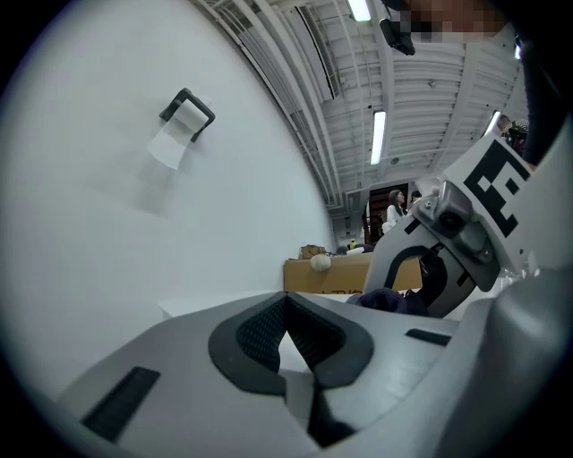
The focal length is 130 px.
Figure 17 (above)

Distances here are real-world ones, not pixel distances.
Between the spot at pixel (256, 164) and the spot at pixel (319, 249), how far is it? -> about 870mm
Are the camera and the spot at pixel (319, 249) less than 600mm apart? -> no
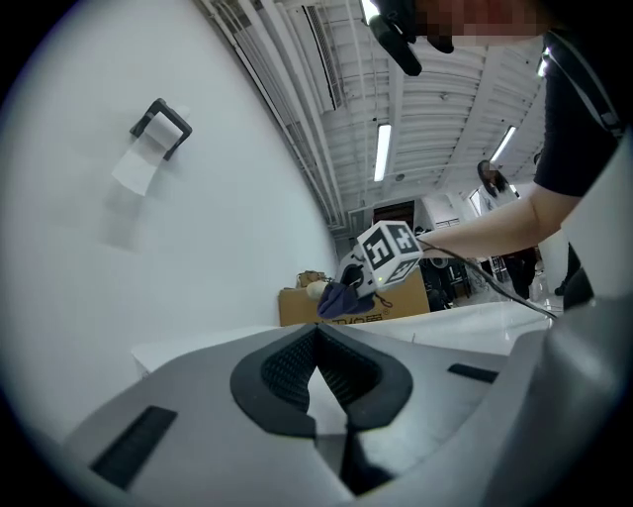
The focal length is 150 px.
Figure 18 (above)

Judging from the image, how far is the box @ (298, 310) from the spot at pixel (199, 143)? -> about 932mm
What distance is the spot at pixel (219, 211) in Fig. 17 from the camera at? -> about 501mm
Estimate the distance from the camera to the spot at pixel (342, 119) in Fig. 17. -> about 1596mm
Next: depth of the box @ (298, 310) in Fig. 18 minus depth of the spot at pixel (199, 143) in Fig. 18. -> about 346mm
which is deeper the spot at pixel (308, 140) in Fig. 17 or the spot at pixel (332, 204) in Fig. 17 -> the spot at pixel (332, 204) in Fig. 17
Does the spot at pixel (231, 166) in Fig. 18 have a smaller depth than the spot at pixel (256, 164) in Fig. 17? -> yes
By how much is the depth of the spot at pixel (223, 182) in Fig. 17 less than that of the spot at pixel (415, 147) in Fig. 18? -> 1323mm
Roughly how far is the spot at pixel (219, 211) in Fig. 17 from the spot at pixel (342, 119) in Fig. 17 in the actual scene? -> about 2178mm
